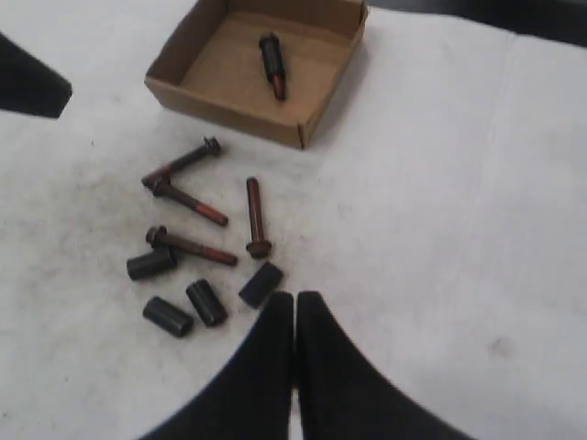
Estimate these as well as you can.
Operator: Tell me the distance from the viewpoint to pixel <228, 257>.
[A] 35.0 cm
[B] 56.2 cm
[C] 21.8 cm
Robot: [A] 35.0 cm
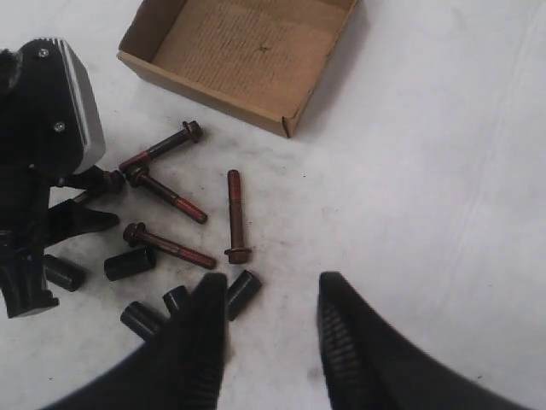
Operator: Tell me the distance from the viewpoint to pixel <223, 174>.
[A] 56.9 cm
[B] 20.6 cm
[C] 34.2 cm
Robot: [C] 34.2 cm
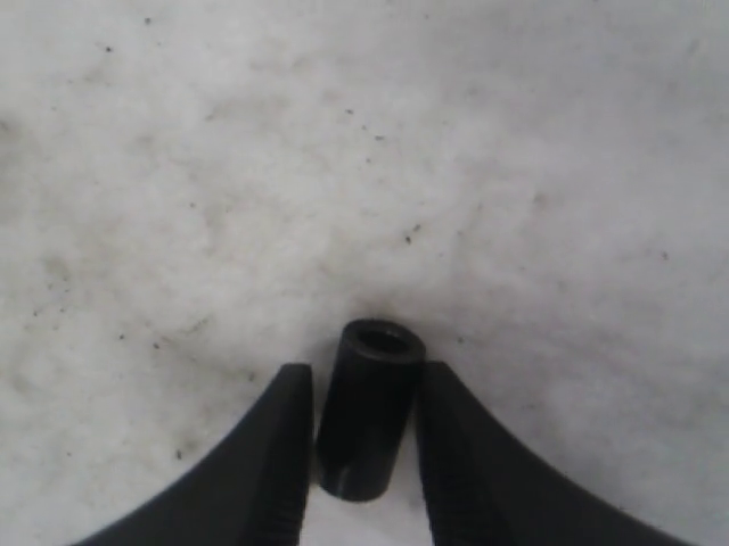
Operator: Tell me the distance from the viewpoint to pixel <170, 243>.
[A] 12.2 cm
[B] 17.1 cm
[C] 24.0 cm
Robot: [A] 12.2 cm
